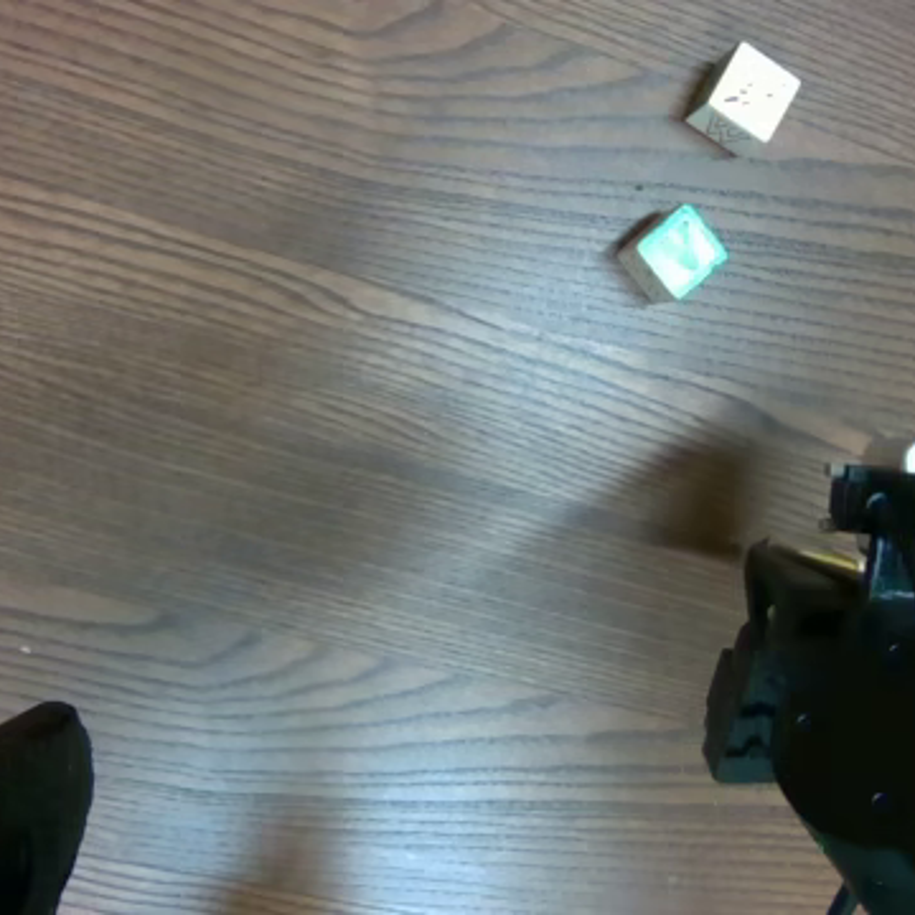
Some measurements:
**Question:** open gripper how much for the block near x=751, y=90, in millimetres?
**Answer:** 35 mm

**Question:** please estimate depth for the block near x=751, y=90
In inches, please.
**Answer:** 13.3 in

